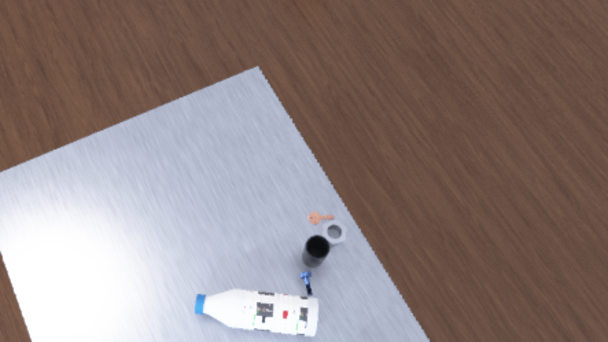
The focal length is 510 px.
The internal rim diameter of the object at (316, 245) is 36 mm.
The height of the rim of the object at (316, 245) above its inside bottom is 53 mm.
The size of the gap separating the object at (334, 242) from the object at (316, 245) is 14 mm.
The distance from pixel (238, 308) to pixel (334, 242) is 198 mm.
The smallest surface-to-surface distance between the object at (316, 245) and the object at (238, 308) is 54 mm.
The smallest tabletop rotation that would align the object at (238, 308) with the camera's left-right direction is 4 degrees.
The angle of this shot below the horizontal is 64 degrees.
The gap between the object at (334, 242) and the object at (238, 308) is 97 mm.
